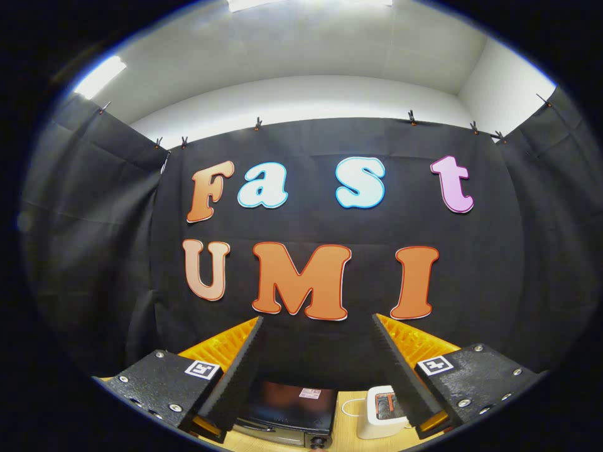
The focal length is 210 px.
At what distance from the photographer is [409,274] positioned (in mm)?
596

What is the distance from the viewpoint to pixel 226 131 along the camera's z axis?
106.8 cm

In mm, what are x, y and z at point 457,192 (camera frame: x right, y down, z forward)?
(578, -153, 599)

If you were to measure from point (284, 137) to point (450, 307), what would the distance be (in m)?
1.041

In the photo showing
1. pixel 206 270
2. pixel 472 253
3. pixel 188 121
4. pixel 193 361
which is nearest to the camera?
pixel 193 361

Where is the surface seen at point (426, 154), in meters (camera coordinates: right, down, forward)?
(0.485, -0.332, 0.661)

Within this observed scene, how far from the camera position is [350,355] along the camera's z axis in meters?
0.578

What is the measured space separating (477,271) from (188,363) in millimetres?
831

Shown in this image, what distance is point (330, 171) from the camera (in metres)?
0.748

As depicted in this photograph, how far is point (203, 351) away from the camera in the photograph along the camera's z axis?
8.7cm

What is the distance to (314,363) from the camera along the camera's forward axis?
598 millimetres

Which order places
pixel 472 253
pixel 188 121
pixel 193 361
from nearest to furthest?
pixel 193 361, pixel 472 253, pixel 188 121

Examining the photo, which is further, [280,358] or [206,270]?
[206,270]

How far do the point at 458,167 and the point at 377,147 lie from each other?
353mm

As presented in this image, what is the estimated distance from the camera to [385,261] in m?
0.628

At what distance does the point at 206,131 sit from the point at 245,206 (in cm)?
80.1

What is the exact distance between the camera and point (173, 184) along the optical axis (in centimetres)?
100.0

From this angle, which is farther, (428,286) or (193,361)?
(428,286)

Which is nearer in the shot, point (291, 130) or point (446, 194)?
point (446, 194)

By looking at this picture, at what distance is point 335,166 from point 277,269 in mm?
486

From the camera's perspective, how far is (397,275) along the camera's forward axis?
0.607 m

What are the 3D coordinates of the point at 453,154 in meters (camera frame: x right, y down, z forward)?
(0.617, -0.352, 0.627)

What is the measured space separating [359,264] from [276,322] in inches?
15.26
